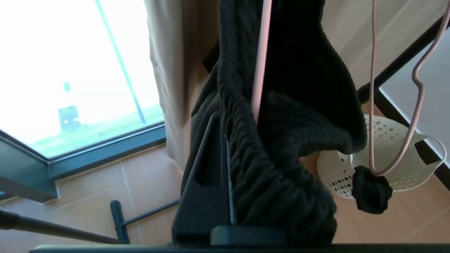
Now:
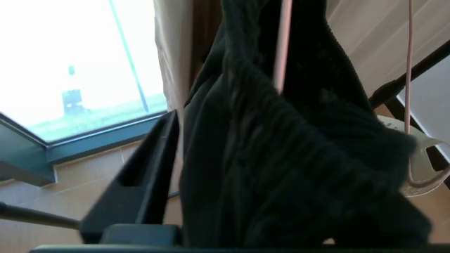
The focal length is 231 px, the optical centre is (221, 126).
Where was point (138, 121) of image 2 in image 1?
[137, 133]
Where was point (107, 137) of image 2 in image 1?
[107, 150]
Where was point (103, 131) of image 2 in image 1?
[102, 144]
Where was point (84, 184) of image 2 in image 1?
[86, 197]
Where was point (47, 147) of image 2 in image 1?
[48, 163]
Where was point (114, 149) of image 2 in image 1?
[114, 161]
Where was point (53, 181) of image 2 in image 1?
[55, 196]
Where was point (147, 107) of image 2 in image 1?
[144, 119]
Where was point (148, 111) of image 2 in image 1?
[145, 123]
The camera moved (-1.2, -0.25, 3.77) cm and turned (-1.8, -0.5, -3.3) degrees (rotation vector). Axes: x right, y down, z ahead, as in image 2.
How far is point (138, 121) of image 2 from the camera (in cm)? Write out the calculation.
In image 1: (137, 133)
Lens distortion: small
With the camera's turn undone = (137, 133) rotated by (1.8, 0.5, 3.3) degrees = (139, 121)
Parallax in x = 139 - 138 = 1 px, too small to triangulate
Estimated depth: about 122.2 cm
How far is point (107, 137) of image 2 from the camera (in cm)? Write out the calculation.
In image 1: (107, 150)
Lens distortion: small
With the camera's turn undone = (107, 150) rotated by (1.8, 0.5, 3.3) degrees = (109, 136)
Parallax in x = 109 - 107 = 2 px, too small to triangulate
Estimated depth: about 116.1 cm
